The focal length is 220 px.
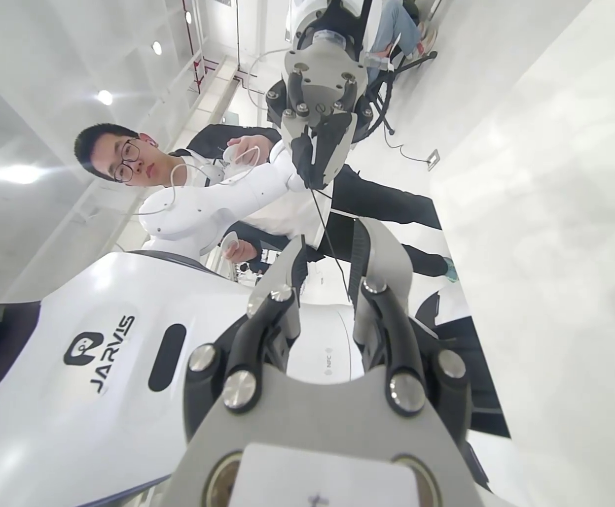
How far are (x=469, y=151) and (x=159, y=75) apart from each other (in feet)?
20.646

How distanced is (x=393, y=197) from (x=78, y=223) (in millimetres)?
4969

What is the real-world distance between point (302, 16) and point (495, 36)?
175.7cm

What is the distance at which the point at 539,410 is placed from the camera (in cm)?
28.6

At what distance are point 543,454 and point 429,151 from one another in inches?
68.62

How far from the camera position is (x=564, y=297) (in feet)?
0.875

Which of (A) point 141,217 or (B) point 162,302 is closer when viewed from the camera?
(B) point 162,302

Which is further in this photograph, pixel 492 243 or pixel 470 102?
pixel 470 102

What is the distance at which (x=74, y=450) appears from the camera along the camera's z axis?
242mm

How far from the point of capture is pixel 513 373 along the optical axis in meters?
0.319

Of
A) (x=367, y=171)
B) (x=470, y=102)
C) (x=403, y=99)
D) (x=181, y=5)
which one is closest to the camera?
(x=470, y=102)

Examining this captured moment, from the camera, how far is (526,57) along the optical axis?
91.2 centimetres

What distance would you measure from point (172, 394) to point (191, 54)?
7218mm

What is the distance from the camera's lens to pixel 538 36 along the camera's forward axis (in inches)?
33.99

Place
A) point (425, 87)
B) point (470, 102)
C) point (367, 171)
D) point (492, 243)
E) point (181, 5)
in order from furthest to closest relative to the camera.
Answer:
point (181, 5) → point (367, 171) → point (425, 87) → point (470, 102) → point (492, 243)

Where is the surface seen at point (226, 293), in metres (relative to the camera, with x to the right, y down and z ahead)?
(-0.122, 0.060, 0.355)

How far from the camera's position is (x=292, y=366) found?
363mm

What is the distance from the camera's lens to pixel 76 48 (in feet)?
10.177

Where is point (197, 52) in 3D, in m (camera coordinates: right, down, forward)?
(-2.596, -4.801, 5.057)

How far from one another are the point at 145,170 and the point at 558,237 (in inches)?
38.83

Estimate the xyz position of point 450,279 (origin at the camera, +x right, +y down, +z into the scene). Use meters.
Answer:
(0.788, 0.140, 1.158)

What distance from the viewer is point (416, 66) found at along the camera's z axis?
184.1cm

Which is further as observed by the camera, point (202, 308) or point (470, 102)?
point (470, 102)
